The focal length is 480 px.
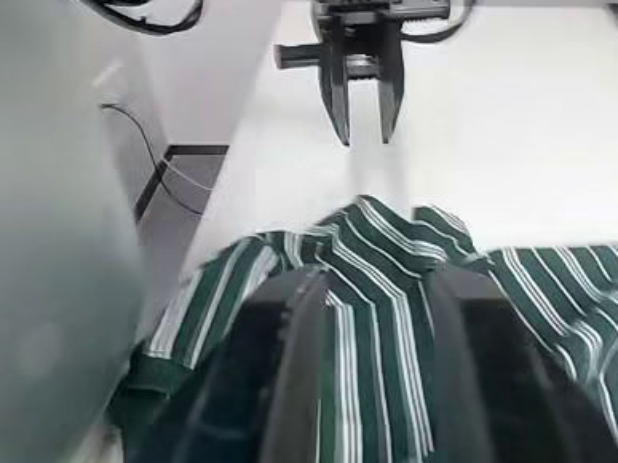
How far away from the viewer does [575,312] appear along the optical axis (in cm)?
29.9

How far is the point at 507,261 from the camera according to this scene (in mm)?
345

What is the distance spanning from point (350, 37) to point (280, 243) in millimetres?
160

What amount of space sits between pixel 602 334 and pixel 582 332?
0.012 m

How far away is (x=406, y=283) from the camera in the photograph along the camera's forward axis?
12.99 inches

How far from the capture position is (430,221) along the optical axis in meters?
0.387

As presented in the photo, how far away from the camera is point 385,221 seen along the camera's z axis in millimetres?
385

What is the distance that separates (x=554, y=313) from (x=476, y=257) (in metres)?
0.070

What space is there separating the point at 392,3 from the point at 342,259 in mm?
187

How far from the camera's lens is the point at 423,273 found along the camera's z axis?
0.336m

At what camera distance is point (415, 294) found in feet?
1.051

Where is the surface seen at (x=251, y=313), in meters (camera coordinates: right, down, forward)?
(-0.009, 0.013, 0.075)

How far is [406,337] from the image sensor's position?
0.956 feet

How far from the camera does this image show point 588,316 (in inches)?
11.48

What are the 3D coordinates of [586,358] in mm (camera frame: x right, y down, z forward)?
(163, 74, 266)

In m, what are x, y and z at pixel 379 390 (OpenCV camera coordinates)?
(0.040, 0.090, 0.265)

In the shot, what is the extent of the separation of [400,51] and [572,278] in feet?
0.674
